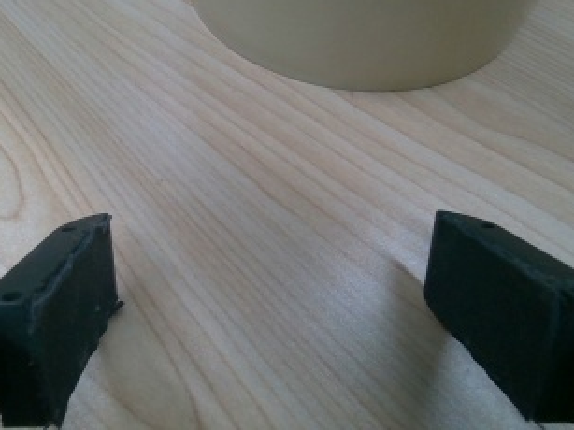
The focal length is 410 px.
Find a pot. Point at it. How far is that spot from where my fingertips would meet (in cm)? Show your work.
Where the fingertips would meet: pixel (266, 236), depth: about 11.2 cm
Pot: pixel (363, 28), depth: about 11.4 cm
Forward = object depth - fingertip depth = 11.4 - 11.2 = 0.2 cm
Right of the fingertips: about 2.8 cm
Down from the fingertips: about -5.9 cm
Total distance = sqrt(forward^2 + right^2 + down^2) = sqrt(0.2^2 + 2.8^2 + (-5.9)^2) = 6.5 cm
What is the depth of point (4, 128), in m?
0.13
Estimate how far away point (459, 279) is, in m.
0.08
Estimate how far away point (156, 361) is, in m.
0.09
